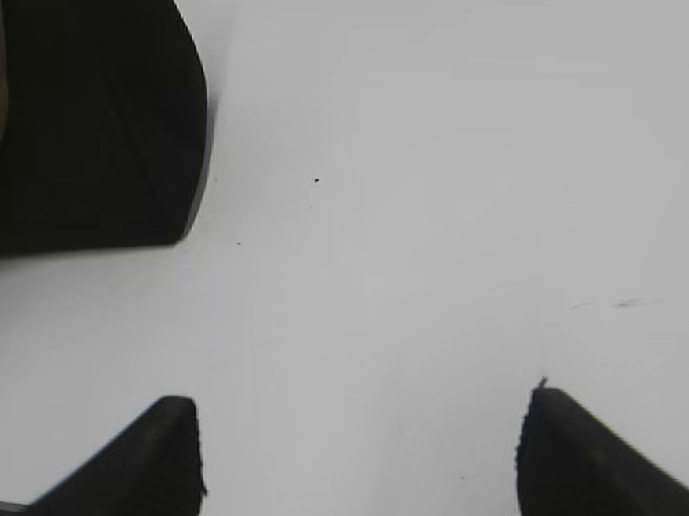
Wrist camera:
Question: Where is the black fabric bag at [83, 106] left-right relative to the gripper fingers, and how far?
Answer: Left by 5.3 inches.

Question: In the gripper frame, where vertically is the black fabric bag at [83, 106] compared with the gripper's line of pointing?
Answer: Up by 0.9 inches.

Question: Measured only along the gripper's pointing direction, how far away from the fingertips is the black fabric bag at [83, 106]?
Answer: 10.1 inches.

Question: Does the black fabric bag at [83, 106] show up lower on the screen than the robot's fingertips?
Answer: No.

